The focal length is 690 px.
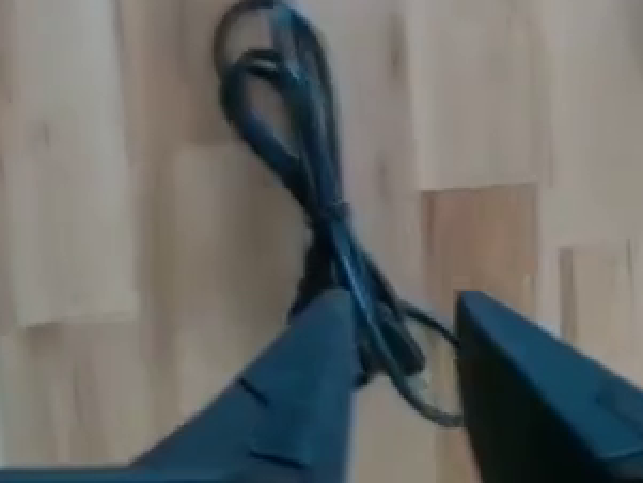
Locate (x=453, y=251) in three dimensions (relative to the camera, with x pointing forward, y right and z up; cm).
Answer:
(21.4, 4.1, -0.3)

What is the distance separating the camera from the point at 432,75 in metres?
0.208

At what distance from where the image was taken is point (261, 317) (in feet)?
0.694

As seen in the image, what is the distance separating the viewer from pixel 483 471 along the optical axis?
91 mm

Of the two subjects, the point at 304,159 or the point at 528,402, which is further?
the point at 304,159

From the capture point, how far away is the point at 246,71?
20.2 centimetres

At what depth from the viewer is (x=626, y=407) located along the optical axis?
0.069 metres

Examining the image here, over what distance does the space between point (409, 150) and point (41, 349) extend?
0.407 feet

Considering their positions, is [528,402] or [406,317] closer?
[528,402]

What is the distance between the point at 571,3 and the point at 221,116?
11.4cm

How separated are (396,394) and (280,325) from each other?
1.64 inches

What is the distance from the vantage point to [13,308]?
206 millimetres

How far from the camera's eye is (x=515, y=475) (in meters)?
0.079

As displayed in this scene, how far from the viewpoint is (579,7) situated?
20.9 cm

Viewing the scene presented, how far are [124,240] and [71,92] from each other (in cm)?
4.6

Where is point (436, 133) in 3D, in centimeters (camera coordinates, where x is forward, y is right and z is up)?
(21.0, 3.6, 3.3)

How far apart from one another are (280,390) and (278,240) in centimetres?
13.8

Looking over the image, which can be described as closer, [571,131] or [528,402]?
[528,402]

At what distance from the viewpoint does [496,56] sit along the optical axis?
0.684ft

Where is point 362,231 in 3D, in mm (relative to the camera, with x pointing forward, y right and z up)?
(211, 13, 3)
